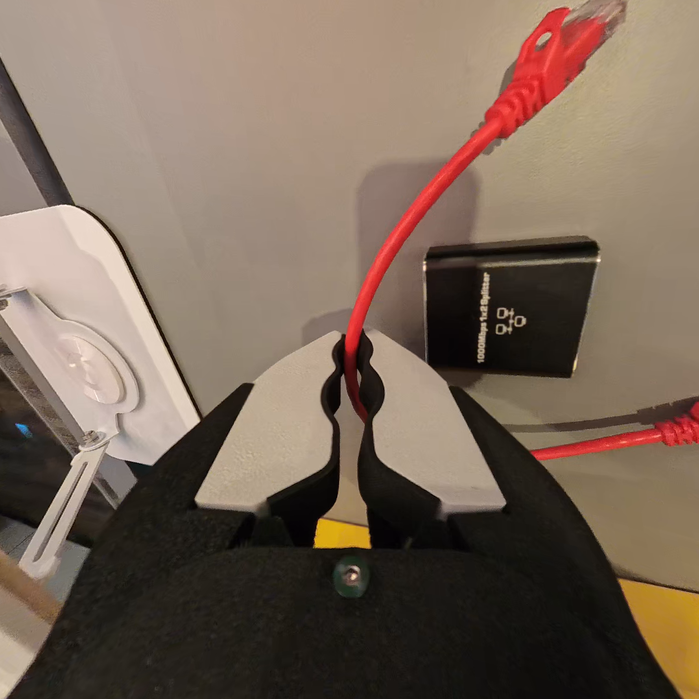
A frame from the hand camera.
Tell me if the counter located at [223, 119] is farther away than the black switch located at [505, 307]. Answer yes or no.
Yes
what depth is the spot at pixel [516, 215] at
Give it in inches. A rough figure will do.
5 inches
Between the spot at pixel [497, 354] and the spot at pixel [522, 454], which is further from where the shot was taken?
The spot at pixel [497, 354]
